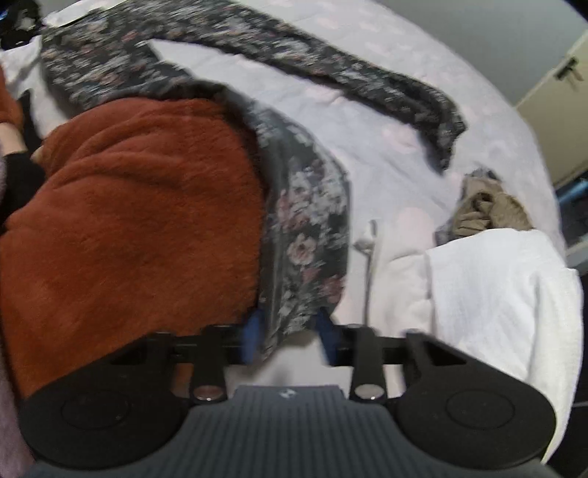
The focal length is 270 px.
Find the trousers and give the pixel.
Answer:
(308,235)

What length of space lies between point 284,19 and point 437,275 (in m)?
0.686

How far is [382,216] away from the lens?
0.357 meters

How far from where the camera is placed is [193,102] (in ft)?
0.534

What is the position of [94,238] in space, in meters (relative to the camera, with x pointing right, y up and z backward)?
(-0.109, 0.006, -0.124)

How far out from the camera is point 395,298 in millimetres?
310

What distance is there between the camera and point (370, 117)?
42.8cm

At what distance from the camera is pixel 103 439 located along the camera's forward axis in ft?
0.111

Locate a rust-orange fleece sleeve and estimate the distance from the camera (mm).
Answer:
(139, 228), 135 mm

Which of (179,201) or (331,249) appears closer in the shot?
(179,201)

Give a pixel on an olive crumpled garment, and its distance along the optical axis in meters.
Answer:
(484, 213), 0.356 meters

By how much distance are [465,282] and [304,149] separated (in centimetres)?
25.5

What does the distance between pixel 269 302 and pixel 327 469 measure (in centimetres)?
14.3

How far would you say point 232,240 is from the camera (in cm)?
15.9

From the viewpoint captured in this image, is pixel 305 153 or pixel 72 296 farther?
pixel 305 153

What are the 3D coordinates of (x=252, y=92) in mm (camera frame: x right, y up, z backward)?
(-61, 250, -382)

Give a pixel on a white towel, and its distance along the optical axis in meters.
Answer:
(488,294), 0.258 meters

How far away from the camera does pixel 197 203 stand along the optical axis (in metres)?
0.149

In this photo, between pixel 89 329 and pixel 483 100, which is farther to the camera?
pixel 483 100

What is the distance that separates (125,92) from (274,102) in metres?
0.244

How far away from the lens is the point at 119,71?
0.322 meters
